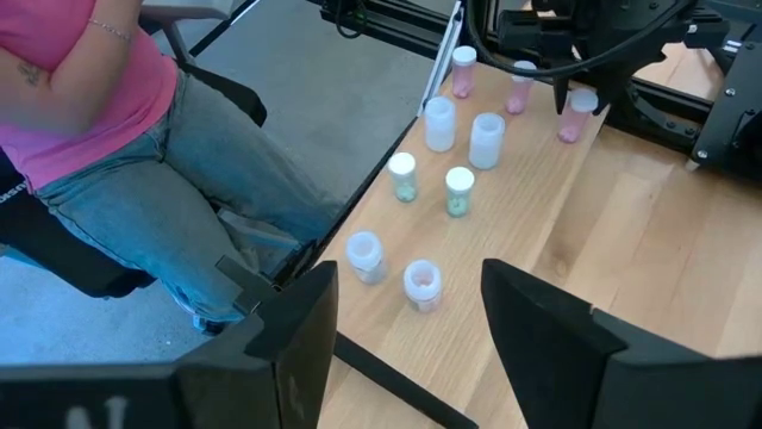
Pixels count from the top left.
For the pink bottle near 464,55, what's the left/right correction for the gripper? A rough figure will do. Write numbers in words. eighty-six millimetres to the right
How far in front of the end effector tip, along its axis, is the pink bottle near 464,55? A rough figure will do. Write numbers in words. three hundred ninety-seven millimetres
Operator question: is the small bottle near 584,99 on the right of the gripper? (Y/N) Y
Please say distance from gripper finger tip until the white-topped bottle near 422,272. A rough figure will do. Write numbers in words. two hundred thirty millimetres
